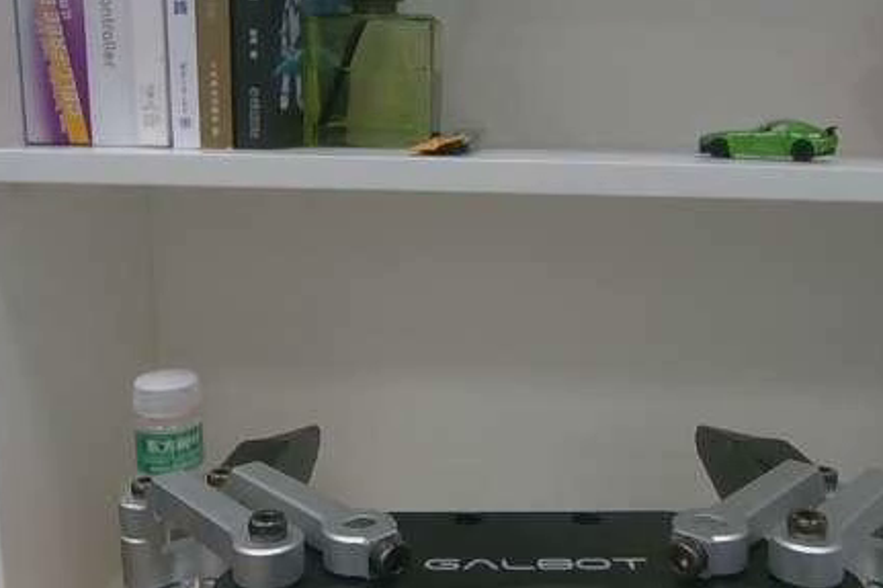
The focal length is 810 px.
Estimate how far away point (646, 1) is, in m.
0.654
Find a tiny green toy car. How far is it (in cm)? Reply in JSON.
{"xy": [769, 138], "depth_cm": 48.9}
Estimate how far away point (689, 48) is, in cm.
65.9
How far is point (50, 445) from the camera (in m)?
0.547
